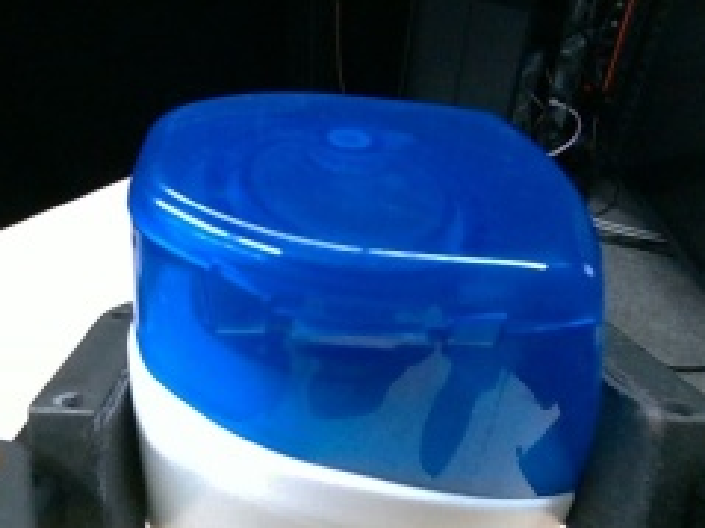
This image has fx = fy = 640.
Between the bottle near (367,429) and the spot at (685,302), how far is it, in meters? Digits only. 1.601
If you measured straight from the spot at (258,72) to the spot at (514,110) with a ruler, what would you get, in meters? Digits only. 0.496
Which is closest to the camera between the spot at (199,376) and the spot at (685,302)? spot at (199,376)
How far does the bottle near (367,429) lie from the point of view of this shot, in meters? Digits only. 0.063
